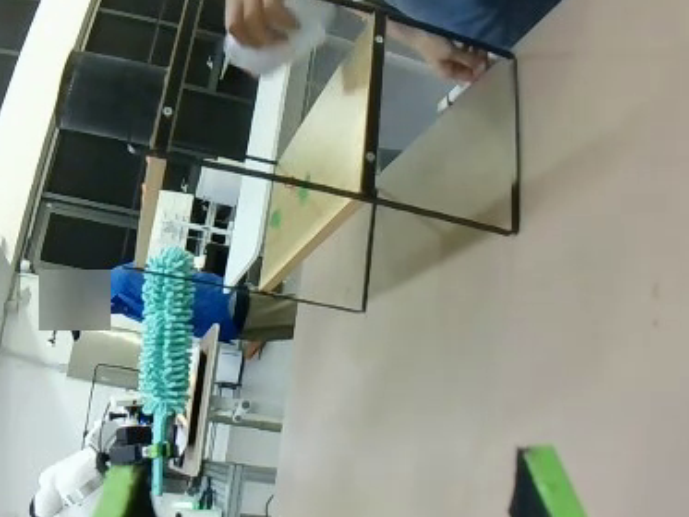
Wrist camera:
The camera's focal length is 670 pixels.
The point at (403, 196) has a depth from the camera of 91 centimeters.
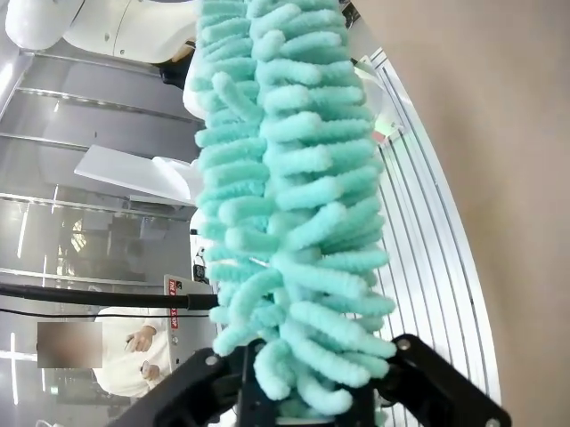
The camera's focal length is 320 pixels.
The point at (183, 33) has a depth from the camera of 44 centimeters.
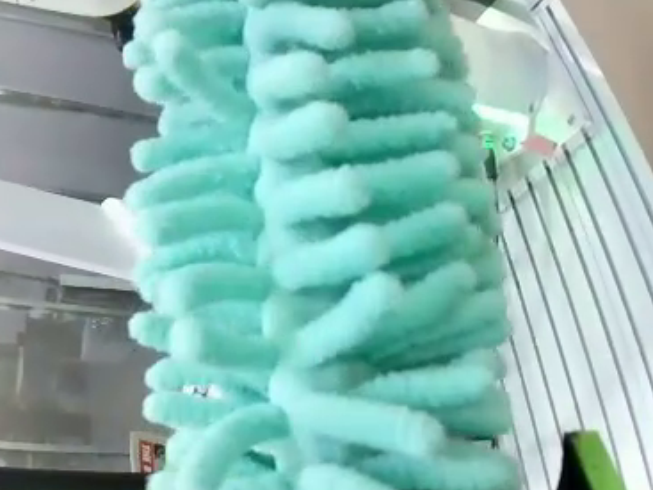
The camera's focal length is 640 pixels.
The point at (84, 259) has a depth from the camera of 63 centimeters.
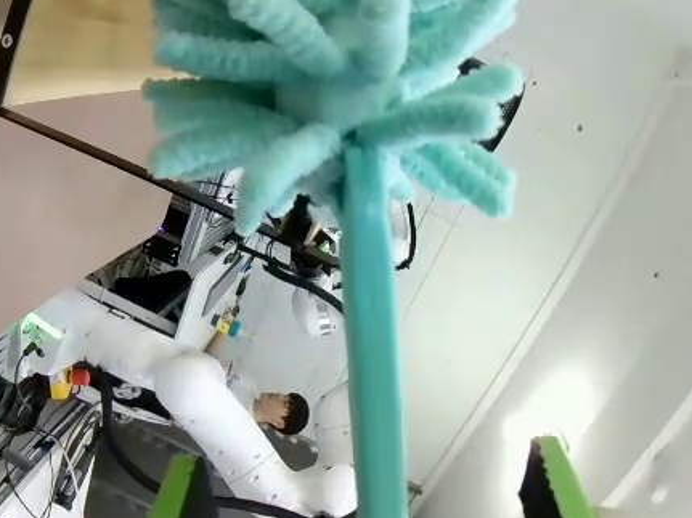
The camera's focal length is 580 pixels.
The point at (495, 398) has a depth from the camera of 390 centimeters.
